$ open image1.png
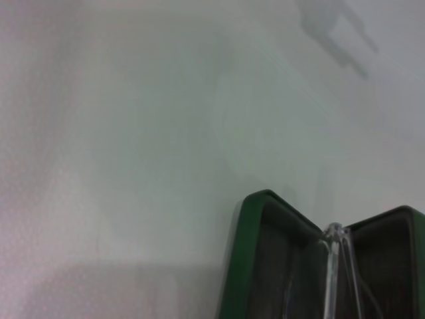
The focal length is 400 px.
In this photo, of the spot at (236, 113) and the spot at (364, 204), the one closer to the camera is the spot at (236, 113).
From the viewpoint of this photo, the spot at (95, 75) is twenty-two centimetres away.
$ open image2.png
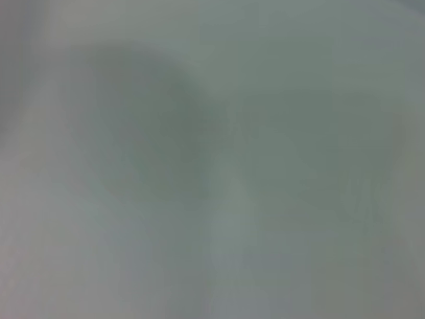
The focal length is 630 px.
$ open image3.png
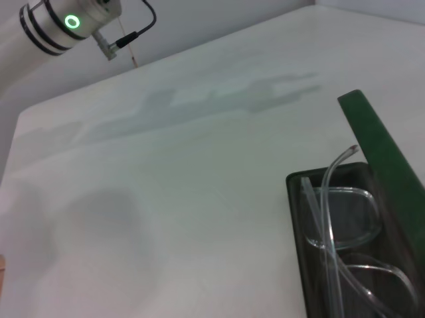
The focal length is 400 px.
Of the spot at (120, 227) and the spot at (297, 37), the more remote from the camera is the spot at (297, 37).
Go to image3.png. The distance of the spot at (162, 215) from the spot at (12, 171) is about twenty-six centimetres.
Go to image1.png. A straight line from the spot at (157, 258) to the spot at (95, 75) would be ten centimetres long.
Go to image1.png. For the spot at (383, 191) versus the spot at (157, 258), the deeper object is the spot at (383, 191).
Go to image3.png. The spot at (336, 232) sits twenty-eight centimetres from the camera.
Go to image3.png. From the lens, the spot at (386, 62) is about fifty-two centimetres away.
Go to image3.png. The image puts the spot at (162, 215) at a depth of thirty-five centimetres.
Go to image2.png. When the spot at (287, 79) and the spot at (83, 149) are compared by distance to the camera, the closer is the spot at (83, 149).
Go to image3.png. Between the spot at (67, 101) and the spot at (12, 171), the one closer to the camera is the spot at (12, 171).
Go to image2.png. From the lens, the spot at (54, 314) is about twenty-three centimetres away.
